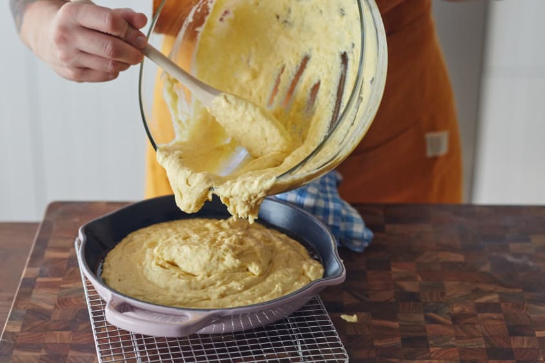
The z-distance from the camera to the blue checkered towel is one hundred twenty-nine centimetres.
The straight-line distance between the blue checkered towel near (331, 210) and the cornbread batter near (208, 264) is twenty-three centimetres.
The z-distance from the camera to pixel (159, 143) is one hundred sixteen centimetres.
The cornbread batter near (208, 264) sits one hundred twelve centimetres from the camera.
The estimated distance from pixel (361, 154) to the skillet handle near (156, 321) is fifty-eight centimetres.
The distance from the camera to the skillet handle near (156, 321) is one hundred two centimetres.
